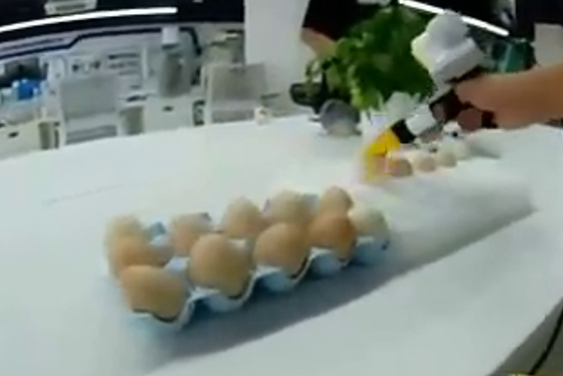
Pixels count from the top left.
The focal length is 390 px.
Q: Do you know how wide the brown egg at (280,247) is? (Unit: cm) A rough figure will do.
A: 4 cm
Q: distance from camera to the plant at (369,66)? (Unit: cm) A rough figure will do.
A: 81 cm
